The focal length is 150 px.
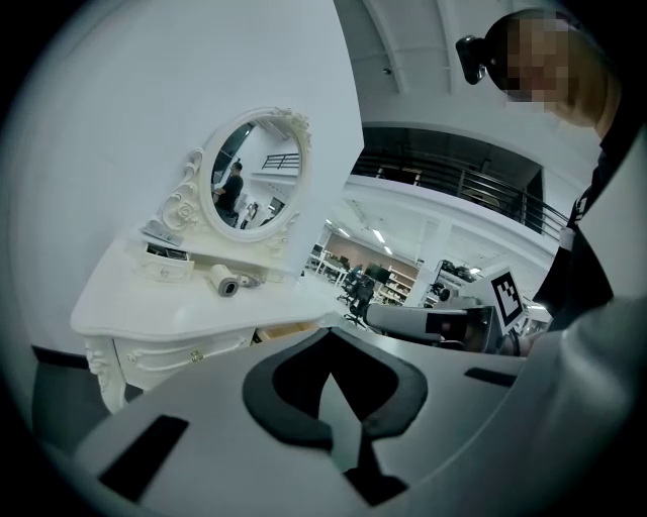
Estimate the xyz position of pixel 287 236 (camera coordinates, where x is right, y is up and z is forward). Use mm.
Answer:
(-236, 119, 932)

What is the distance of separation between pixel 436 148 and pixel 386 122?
5.678 feet

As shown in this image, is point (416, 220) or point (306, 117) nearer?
point (306, 117)

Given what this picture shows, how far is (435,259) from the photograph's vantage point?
226.7cm

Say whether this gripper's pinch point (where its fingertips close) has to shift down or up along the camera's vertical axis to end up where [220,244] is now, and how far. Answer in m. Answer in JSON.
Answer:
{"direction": "up", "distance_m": 0.104}

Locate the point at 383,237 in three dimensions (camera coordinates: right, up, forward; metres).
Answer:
(2.015, 0.624, 5.070)

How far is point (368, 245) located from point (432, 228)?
2560mm

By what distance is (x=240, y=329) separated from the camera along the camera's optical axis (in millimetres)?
391

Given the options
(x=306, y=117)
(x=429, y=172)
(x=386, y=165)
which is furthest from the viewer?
(x=386, y=165)

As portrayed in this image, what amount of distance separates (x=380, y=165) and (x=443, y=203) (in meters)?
1.88

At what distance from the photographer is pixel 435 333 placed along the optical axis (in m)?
0.11

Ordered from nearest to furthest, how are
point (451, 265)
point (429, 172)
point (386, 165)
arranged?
point (451, 265), point (429, 172), point (386, 165)

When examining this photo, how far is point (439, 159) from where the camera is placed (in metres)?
3.63

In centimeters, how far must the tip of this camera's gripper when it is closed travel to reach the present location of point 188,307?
42.9

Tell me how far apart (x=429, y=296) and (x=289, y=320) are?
2653 millimetres

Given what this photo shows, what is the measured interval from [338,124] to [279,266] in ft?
3.29

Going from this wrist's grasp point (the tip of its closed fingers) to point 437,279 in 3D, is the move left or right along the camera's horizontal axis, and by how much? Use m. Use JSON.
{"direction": "right", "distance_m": 1.908}

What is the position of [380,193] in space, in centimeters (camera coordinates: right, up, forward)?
(115.6, 131.2, 296.7)

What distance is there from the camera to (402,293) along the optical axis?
5106mm

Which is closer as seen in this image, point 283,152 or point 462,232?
point 283,152

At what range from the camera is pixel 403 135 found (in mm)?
3637

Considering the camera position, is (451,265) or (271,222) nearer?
(271,222)

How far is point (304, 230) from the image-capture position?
1.04 m

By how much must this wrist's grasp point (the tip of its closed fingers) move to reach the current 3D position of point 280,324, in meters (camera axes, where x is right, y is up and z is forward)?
(-0.176, -0.206, 0.423)

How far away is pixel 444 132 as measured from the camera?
280.3 cm

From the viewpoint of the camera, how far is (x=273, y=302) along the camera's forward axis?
61.1 cm

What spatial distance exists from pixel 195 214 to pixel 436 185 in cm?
381.0
